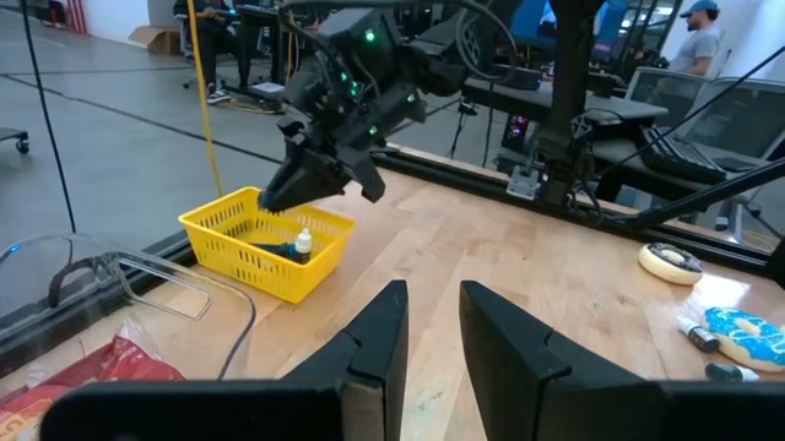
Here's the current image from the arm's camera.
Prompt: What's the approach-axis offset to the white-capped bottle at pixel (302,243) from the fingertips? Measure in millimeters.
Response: 300mm

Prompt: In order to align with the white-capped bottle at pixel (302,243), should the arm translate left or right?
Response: left

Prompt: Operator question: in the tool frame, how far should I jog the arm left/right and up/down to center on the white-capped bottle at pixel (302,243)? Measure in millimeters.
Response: left by 112mm and down by 110mm

